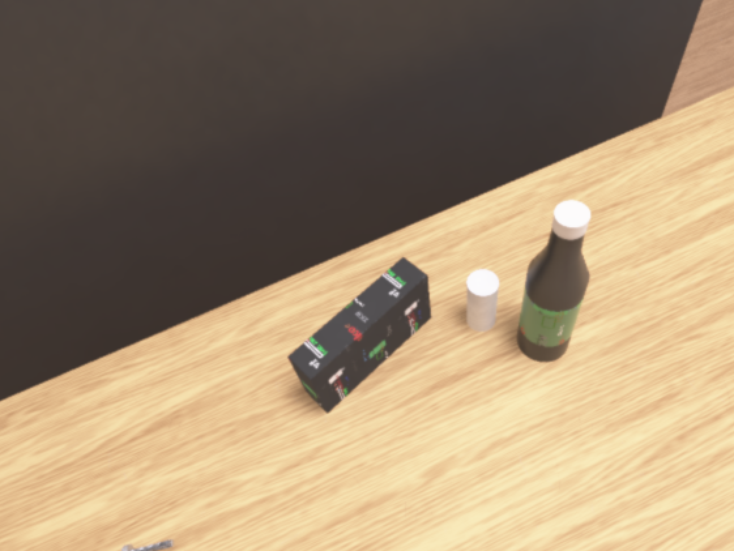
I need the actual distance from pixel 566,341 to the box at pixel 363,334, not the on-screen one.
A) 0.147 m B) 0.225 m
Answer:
B
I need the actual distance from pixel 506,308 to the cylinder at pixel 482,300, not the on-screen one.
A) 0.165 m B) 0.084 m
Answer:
B
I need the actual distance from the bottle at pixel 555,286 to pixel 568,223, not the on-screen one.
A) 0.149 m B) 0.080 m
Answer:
B
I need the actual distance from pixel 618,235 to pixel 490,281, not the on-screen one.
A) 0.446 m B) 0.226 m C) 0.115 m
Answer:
B
